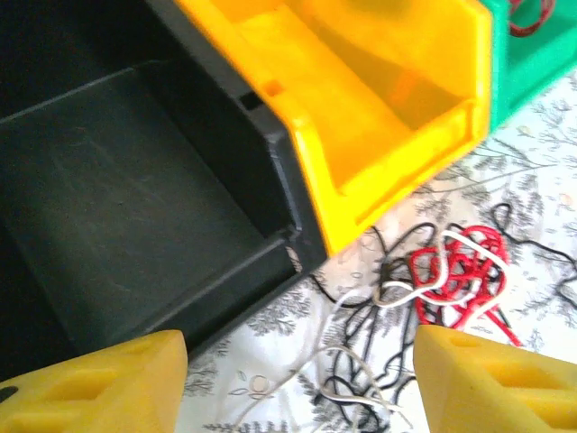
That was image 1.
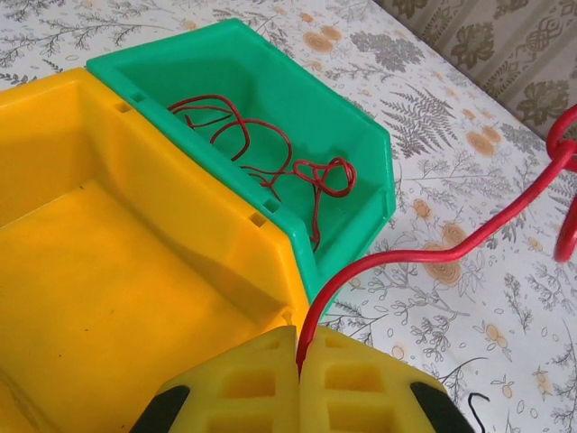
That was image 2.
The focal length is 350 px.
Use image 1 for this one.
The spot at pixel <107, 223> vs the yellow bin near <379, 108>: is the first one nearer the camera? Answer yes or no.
Yes

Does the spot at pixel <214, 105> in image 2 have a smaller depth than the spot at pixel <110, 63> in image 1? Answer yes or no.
No

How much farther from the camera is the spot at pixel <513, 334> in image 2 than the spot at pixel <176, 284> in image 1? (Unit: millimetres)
114 mm

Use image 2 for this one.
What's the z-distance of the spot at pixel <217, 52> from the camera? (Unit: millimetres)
About 238 mm

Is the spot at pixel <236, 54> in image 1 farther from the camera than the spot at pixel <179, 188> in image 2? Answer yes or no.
No

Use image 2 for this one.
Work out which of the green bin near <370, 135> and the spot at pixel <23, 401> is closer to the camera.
The spot at pixel <23, 401>

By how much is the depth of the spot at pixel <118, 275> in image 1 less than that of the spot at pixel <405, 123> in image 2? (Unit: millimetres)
234 mm

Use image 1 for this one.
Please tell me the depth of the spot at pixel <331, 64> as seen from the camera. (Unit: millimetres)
About 237 mm

